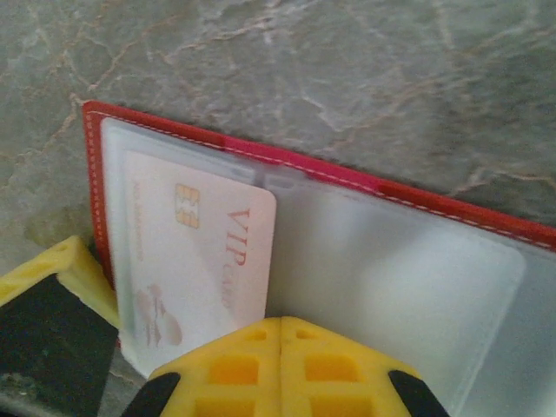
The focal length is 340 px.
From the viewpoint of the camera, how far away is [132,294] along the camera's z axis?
0.13 meters

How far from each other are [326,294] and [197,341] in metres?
0.05

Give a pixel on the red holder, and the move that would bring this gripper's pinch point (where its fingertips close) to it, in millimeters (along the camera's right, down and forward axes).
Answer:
[391,194], offset (24, -38, -18)

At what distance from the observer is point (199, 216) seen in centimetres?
10.2

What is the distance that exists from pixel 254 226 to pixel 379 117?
4.3cm

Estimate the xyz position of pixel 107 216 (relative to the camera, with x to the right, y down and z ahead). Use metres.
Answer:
(-0.066, 0.004, 0.128)

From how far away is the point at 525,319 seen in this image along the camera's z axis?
6.9cm

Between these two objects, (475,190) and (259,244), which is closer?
(475,190)

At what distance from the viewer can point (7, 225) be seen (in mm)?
186

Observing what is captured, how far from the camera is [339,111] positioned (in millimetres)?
78

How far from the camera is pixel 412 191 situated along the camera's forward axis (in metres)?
0.07

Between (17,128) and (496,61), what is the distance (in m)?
0.18

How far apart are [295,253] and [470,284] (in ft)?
0.14

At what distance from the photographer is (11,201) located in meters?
0.17

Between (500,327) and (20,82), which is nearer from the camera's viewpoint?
(500,327)

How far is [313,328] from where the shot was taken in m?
0.08

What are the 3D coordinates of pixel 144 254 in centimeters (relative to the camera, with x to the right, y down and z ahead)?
(-4.8, 1.7, 11.8)

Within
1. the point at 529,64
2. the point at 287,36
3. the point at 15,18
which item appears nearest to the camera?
the point at 529,64

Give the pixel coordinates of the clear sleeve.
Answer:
(417,287)
